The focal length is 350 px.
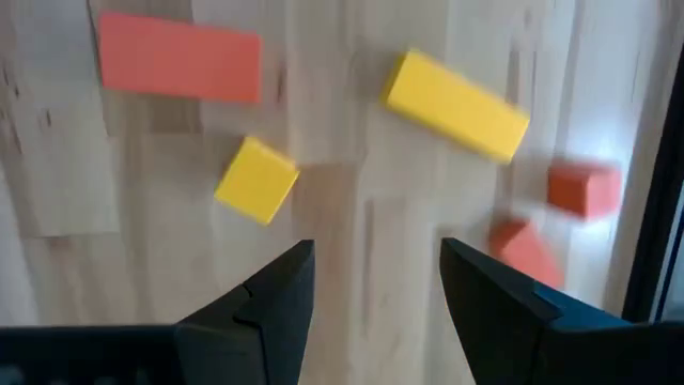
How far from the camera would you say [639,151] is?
0.257 metres

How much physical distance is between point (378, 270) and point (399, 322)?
0.147ft

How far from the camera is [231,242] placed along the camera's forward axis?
7.67 inches

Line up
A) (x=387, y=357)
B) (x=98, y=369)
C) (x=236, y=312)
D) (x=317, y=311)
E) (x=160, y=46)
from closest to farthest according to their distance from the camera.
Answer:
(x=98, y=369) < (x=236, y=312) < (x=160, y=46) < (x=317, y=311) < (x=387, y=357)

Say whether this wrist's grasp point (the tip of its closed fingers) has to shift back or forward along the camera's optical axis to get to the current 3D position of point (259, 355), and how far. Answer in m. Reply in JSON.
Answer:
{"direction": "back", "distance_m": 0.049}

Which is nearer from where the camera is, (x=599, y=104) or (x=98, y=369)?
(x=98, y=369)

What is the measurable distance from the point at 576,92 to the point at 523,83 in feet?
0.143

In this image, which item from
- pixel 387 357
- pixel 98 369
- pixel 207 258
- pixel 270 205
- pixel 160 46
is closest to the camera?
pixel 98 369

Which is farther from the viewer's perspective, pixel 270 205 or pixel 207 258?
pixel 207 258

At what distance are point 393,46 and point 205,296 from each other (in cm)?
17.7

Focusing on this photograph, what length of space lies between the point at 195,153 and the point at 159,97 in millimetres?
31

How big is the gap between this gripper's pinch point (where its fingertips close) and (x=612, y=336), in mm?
69

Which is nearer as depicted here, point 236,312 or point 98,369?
point 98,369

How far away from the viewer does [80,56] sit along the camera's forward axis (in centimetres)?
15.6

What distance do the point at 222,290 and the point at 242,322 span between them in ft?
0.510

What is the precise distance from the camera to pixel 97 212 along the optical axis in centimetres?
17.4

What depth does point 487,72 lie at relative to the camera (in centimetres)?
21.0

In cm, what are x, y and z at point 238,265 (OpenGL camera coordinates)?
(-6.3, -4.2, -19.9)

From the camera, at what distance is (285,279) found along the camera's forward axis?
77mm

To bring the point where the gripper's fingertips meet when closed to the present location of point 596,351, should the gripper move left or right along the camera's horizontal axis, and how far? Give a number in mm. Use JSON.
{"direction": "right", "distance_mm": 23}

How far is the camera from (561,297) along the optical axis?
0.067 metres

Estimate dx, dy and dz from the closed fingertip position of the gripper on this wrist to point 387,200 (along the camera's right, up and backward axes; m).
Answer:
(0.013, 0.014, -0.105)

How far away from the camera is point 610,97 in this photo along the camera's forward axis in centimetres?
23.8

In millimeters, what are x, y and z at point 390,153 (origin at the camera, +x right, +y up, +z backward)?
(25, 24, -207)

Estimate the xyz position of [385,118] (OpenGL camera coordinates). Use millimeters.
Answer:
(21, 43, -201)

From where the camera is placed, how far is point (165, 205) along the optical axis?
0.181 meters

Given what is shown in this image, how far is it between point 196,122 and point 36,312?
12.9 centimetres
